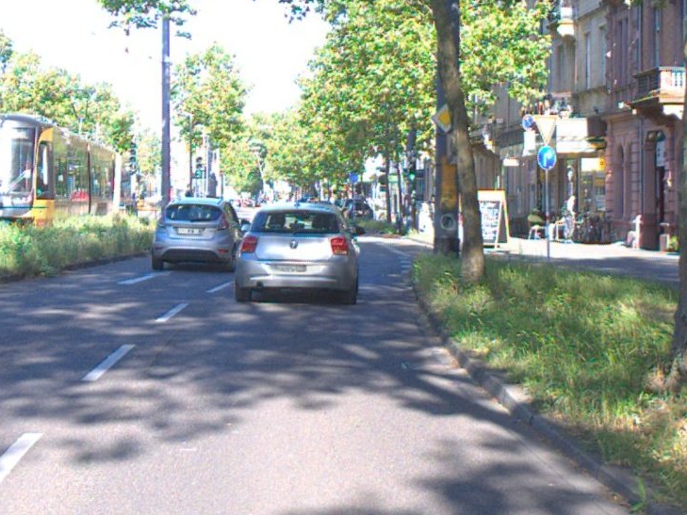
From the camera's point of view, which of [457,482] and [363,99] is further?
[363,99]

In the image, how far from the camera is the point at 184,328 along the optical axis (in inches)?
707

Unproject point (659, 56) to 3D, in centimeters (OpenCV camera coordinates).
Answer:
(1016, -621, 4957)

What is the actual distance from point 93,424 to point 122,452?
3.99ft

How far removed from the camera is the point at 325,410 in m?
11.1

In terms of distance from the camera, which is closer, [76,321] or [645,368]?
[645,368]

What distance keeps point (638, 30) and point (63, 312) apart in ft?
114

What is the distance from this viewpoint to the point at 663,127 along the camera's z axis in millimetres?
47702

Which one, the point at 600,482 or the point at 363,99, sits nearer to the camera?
the point at 600,482

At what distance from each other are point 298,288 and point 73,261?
9665mm

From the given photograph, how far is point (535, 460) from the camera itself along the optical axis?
30.3 ft

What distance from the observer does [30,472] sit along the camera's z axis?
8445mm

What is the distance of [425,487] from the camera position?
27.1 feet

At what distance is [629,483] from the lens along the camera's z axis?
822 centimetres

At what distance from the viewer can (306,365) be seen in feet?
46.7

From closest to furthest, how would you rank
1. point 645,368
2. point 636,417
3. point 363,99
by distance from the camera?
point 636,417 < point 645,368 < point 363,99

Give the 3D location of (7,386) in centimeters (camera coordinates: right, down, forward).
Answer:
(-272, 100, 1218)

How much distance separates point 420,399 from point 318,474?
11.2ft

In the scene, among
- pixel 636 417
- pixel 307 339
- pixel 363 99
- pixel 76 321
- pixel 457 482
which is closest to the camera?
pixel 457 482

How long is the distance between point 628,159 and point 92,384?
42.2 meters

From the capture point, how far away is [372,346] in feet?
52.7

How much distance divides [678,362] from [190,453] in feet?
11.6

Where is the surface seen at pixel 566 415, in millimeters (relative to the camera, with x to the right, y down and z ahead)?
(1477, 998, 10290)
